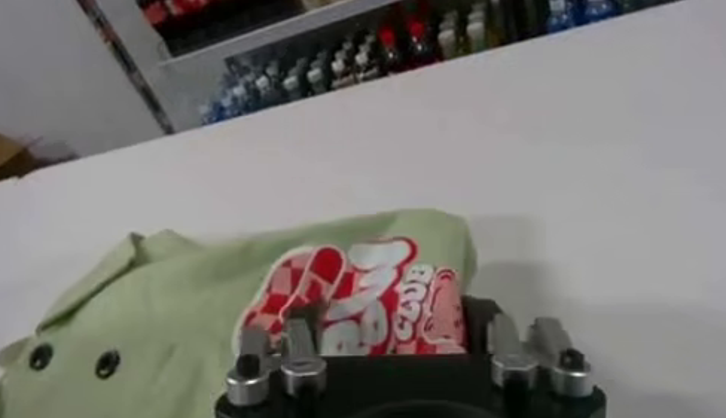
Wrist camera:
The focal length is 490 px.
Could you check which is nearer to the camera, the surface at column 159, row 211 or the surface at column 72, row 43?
the surface at column 159, row 211
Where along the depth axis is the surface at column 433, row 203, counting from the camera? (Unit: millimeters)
306 millimetres
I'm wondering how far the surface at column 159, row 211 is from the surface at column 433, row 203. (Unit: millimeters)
265 millimetres
